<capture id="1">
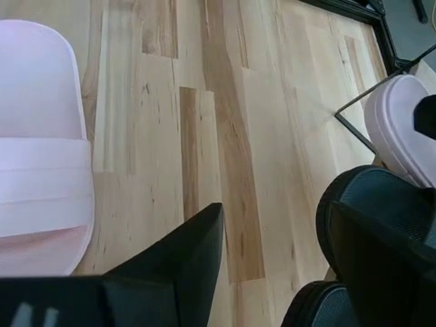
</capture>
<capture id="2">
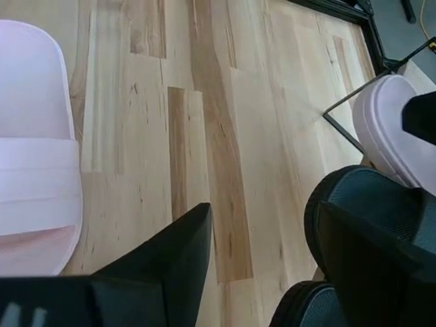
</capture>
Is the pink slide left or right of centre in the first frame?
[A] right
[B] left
[A] right
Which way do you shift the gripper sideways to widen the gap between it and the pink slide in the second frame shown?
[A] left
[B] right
[A] left
